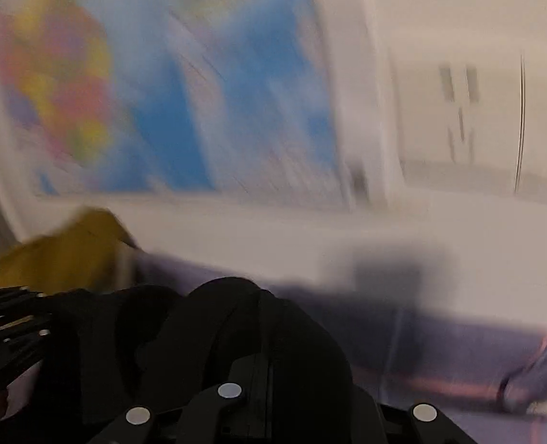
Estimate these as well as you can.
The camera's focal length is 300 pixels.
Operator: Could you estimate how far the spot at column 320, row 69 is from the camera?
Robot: 0.165 m
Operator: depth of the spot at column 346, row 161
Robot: 0.193 m
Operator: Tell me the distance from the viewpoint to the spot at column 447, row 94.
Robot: 0.134 m
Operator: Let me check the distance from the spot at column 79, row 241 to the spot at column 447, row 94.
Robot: 0.500 m
